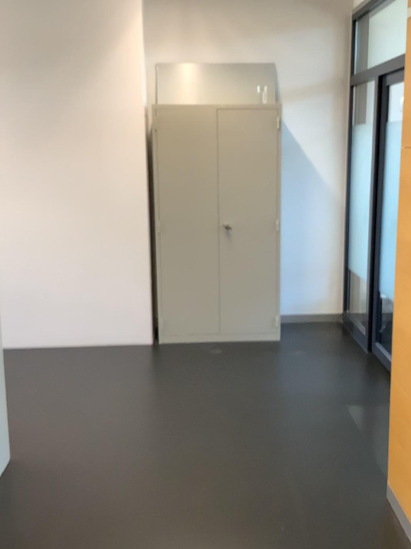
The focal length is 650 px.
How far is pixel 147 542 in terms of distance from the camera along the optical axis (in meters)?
2.66

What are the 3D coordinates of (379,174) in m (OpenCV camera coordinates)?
(1.28, -0.73, 4.69)

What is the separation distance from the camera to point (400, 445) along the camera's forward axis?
2.60m

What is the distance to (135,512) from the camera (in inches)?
113

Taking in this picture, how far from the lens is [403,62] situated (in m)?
2.34

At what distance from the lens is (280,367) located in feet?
15.6

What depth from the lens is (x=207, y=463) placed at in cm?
330

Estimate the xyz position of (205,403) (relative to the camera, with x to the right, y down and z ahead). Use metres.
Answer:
(0.00, 0.81, 4.07)

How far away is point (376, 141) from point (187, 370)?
2189mm

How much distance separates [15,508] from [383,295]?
289cm

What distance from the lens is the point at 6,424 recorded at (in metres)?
3.73

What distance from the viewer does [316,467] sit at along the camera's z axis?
3.24 meters

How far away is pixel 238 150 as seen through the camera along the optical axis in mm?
4973

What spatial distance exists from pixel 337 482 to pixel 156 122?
3043 mm

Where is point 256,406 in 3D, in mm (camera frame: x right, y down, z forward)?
(315, 816, 4014)

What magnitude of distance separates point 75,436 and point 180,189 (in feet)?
7.00
